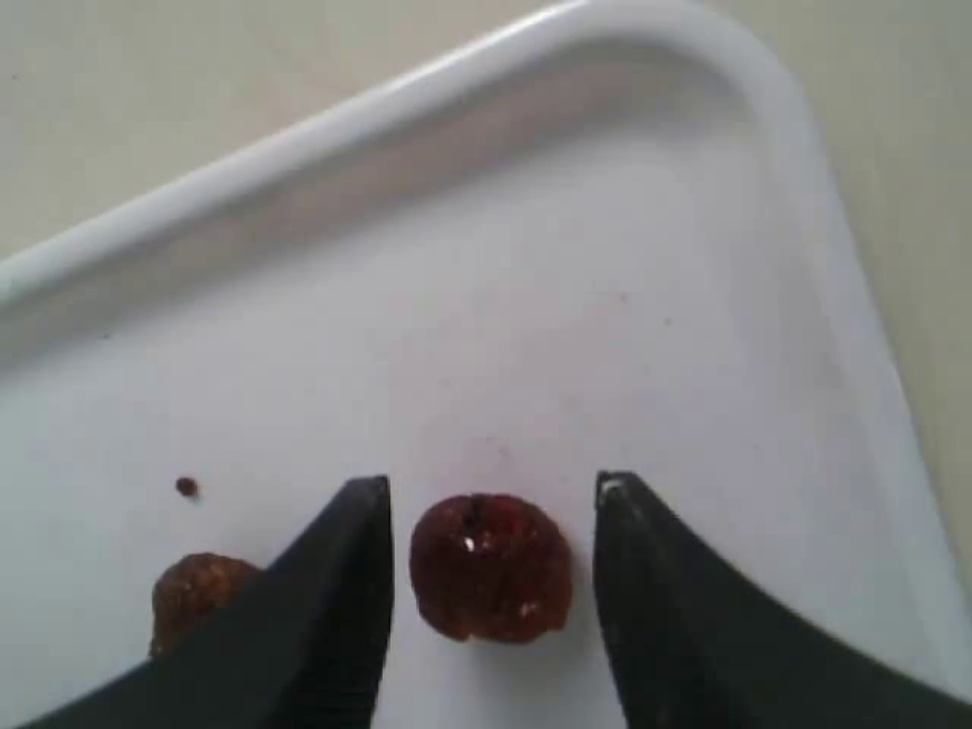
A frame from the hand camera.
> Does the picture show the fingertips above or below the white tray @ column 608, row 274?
below
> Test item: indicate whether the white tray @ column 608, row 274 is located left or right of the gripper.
right
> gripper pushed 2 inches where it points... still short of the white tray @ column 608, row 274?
no
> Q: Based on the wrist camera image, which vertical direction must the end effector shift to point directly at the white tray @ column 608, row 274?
up
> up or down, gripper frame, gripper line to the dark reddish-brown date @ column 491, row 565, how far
down: 0.4 inches
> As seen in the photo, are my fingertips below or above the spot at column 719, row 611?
above
